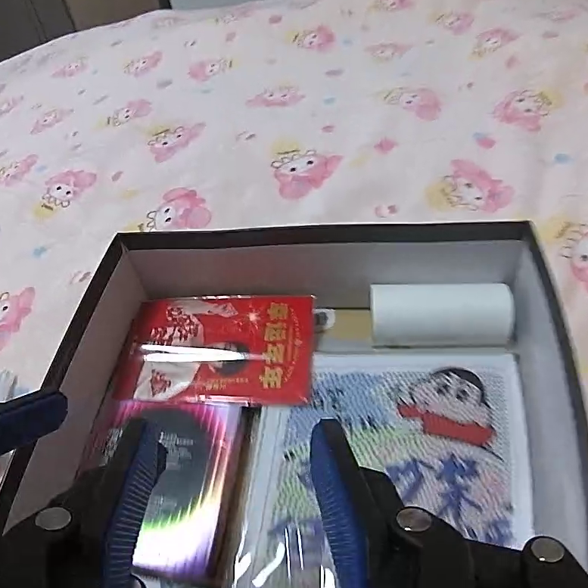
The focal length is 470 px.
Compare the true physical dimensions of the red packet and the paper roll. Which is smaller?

the paper roll

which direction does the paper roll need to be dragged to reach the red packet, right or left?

left

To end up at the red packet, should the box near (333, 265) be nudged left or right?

left

